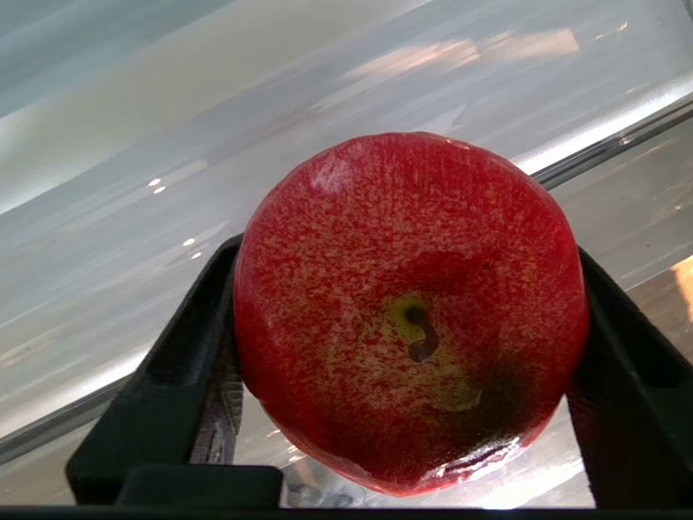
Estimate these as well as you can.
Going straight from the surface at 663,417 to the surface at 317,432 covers 2.2 inches.
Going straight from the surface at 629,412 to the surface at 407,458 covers 1.5 inches.
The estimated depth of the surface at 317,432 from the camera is 3.3 inches.
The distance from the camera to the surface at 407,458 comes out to 3.2 inches.
